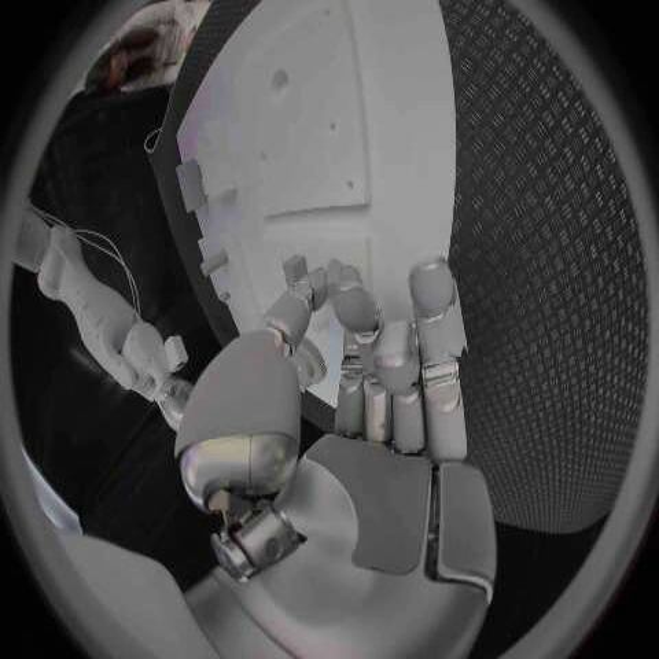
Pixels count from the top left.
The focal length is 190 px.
ok so pixel (376, 284) and pixel (249, 250), which one is further away from the camera in this shot
pixel (249, 250)
how about pixel (291, 213), is it farther than 100 mm from the camera
(yes/no)
yes
Guess how far pixel (488, 302) is from the lens. I need it in millimetres.
94
